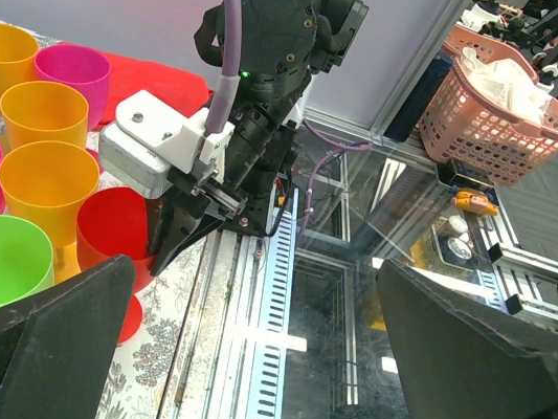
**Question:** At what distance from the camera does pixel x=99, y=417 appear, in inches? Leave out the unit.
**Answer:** 15.2

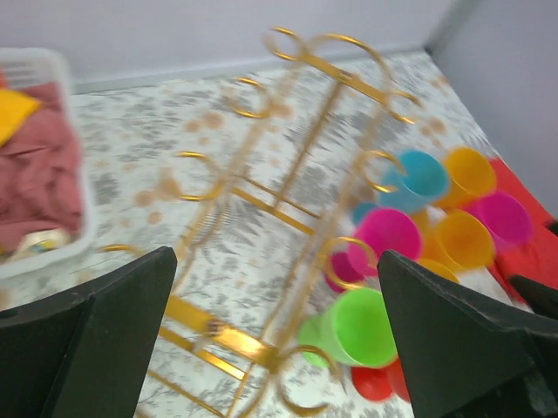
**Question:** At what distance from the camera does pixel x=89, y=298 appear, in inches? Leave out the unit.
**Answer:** 3.5

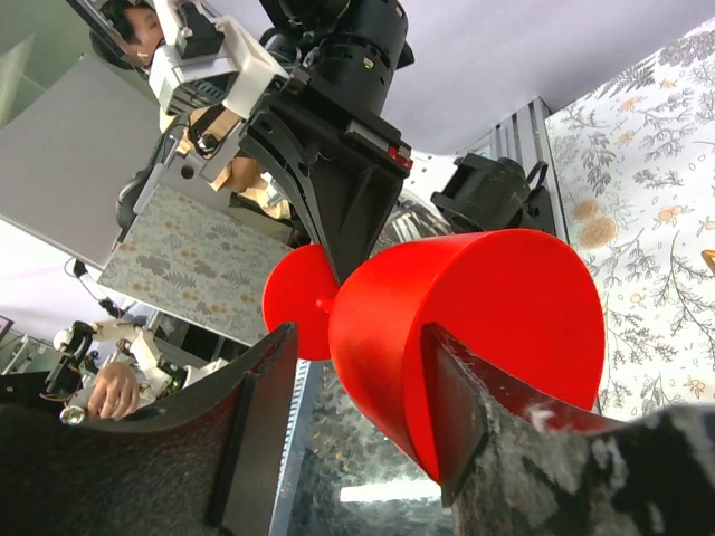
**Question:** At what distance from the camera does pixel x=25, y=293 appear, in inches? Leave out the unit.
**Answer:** 98.4

